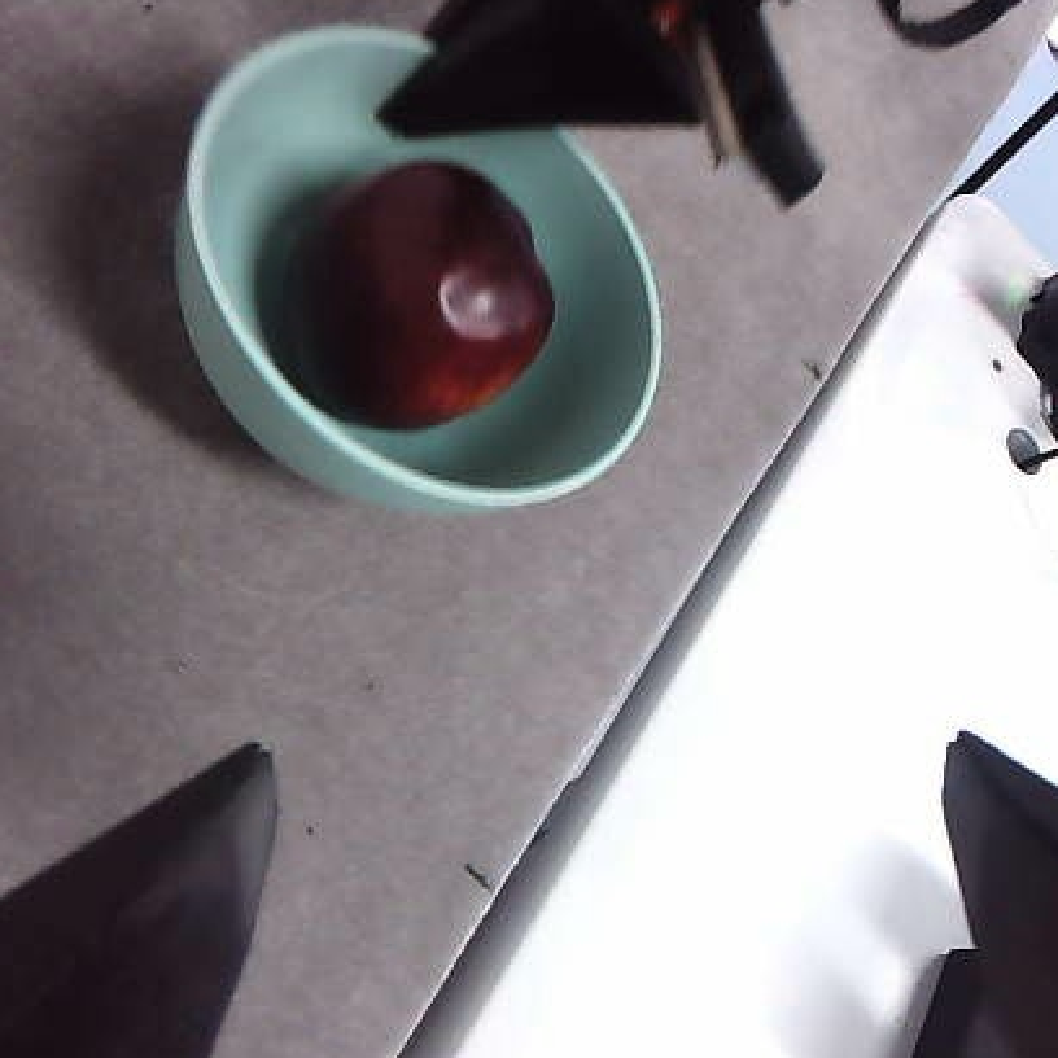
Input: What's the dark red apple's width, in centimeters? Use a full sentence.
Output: To grasp the dark red apple, the gripper must open about 5.8cm.
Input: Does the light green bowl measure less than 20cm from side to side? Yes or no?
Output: Yes
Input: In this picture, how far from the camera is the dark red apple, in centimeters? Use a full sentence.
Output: Measured from the camera, the dark red apple is 27.3cm away.
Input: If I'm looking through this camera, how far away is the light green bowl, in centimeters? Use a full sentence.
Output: The depth of the light green bowl is 29.7cm.
